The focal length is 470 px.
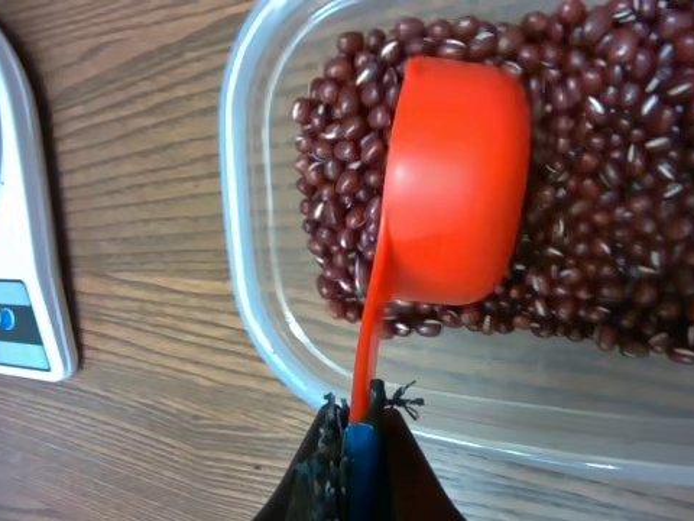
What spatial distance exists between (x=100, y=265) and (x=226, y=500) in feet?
0.470

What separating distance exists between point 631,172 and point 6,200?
0.291 meters

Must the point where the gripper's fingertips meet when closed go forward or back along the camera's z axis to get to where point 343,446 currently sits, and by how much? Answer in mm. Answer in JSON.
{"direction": "back", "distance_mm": 21}

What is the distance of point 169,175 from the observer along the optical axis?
0.769 feet

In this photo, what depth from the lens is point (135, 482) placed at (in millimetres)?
280

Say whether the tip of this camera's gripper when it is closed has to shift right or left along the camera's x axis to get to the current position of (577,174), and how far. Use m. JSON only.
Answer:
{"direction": "right", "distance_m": 0.057}

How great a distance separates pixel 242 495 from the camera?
0.242 m

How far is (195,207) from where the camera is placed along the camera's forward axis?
0.753ft

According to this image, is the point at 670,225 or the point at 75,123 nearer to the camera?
the point at 670,225

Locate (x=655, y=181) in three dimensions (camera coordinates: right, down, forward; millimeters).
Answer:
(79, -20, 116)

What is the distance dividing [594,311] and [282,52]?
110mm

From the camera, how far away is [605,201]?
4.81 inches

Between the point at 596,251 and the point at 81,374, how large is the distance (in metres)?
0.287

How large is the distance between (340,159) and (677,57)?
0.088 m

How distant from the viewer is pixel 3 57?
25.1 centimetres

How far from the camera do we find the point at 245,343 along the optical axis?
0.746 feet

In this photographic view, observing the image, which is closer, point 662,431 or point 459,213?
point 459,213

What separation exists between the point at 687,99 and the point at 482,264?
0.063 m

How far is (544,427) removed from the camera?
168 mm

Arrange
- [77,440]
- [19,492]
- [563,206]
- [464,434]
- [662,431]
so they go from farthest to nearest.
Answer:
[19,492], [77,440], [464,434], [662,431], [563,206]

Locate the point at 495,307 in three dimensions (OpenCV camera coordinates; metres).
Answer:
(0.046, 0.015, 0.143)

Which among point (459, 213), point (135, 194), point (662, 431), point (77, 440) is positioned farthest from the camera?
point (77, 440)

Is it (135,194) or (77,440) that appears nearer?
(135,194)

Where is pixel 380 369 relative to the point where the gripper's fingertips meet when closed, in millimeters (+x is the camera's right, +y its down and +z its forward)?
(9, 11, 101)

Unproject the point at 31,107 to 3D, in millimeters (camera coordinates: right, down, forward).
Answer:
(-169, -82, 259)

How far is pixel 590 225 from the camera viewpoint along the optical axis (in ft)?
0.412

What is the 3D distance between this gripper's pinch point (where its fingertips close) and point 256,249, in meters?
0.058
